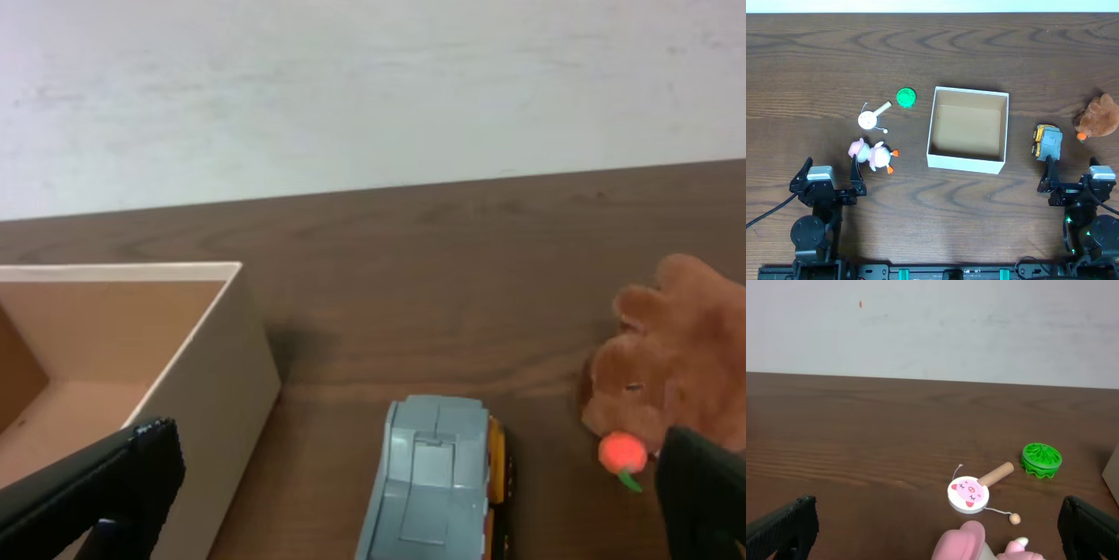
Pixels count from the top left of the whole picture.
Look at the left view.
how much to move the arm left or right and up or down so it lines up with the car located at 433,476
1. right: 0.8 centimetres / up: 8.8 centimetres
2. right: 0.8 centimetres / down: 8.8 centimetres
2
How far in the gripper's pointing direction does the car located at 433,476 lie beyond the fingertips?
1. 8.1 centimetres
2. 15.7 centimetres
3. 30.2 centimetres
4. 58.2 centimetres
1
